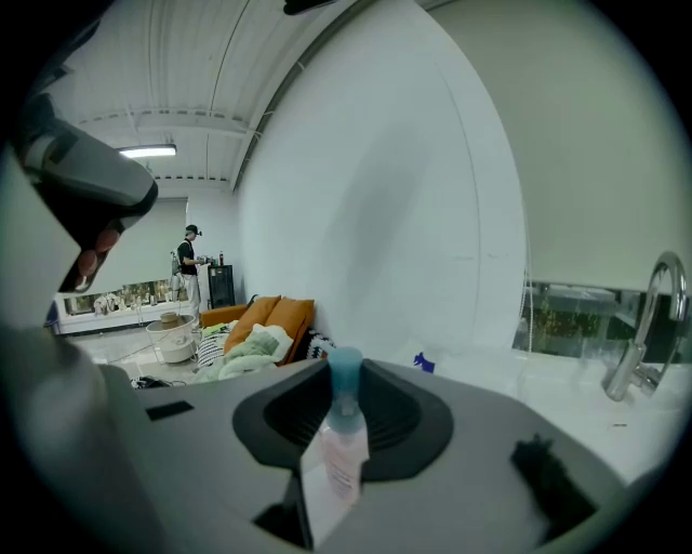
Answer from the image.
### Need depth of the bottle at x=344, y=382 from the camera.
97 mm

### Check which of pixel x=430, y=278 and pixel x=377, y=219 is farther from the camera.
pixel x=377, y=219

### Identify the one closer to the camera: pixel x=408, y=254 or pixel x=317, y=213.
pixel x=408, y=254

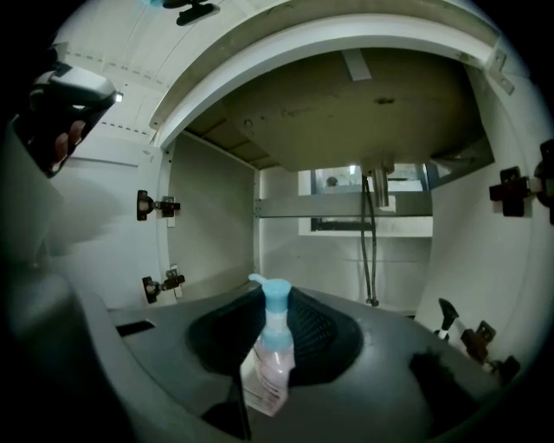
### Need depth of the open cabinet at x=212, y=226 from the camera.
379 mm

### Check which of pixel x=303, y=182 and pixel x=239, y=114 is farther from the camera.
pixel x=303, y=182

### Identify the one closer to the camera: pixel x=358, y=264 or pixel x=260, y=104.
pixel x=260, y=104

